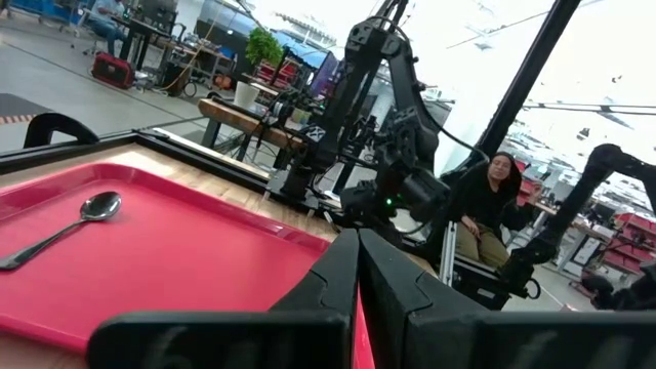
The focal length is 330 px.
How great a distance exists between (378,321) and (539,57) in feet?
2.660

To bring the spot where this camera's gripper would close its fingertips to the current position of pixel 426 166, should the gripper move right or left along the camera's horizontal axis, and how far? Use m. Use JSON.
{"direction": "right", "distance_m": 0.160}

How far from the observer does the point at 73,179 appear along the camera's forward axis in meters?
0.464

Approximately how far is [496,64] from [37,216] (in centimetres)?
527.9

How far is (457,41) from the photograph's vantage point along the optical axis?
4.701m

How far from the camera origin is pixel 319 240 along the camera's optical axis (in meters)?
0.608

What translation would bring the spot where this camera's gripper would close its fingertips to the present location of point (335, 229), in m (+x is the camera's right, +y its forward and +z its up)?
(0.002, 0.638, -0.075)

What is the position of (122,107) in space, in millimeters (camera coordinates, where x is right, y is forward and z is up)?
(-2351, 3719, 905)

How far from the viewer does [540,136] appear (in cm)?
463.2

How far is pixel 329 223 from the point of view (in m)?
0.766

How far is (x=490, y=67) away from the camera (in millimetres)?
4632

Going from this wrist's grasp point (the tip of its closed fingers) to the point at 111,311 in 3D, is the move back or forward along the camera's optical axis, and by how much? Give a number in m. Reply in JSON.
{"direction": "forward", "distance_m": 0.196}

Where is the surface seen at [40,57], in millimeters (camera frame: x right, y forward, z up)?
(-3599, 4076, 1604)

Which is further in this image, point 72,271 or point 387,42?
point 387,42

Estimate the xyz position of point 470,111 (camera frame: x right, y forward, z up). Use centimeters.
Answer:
(201.9, 475.1, 109.2)

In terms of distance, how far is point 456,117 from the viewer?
4858mm

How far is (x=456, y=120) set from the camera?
15.950 feet

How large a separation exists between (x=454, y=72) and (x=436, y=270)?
4.685 metres

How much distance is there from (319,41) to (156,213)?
15.836 ft

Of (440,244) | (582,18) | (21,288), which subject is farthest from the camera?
(582,18)

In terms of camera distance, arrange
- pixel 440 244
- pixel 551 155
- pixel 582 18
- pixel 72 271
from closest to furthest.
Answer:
pixel 72 271
pixel 440 244
pixel 582 18
pixel 551 155

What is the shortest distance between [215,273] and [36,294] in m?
0.178

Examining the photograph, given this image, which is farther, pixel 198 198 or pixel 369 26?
pixel 369 26

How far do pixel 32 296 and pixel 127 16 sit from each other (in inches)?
225.28

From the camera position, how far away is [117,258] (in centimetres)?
37.4

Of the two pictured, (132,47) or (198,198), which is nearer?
(198,198)

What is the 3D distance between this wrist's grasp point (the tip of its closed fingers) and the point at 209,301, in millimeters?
323
